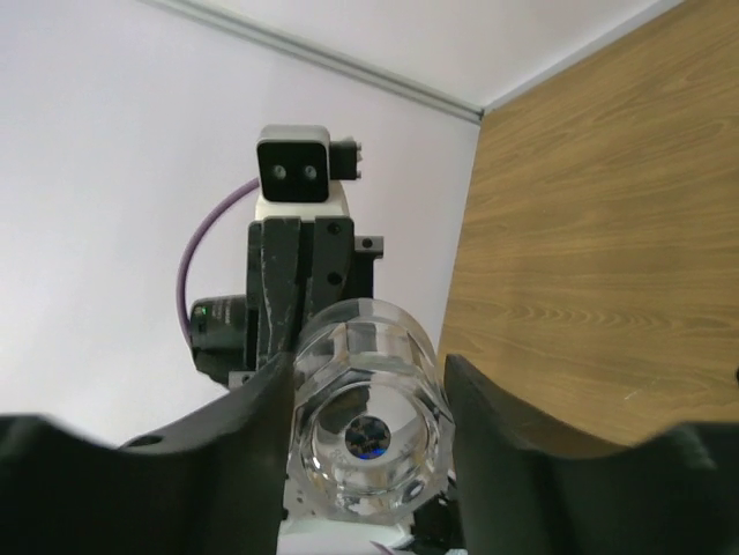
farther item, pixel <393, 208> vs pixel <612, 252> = pixel <393, 208>
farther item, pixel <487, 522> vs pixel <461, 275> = pixel <461, 275>
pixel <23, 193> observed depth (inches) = 30
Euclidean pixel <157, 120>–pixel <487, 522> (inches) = 35
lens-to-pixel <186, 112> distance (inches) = 33
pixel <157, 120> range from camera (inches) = 32
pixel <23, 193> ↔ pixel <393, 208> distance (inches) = 26
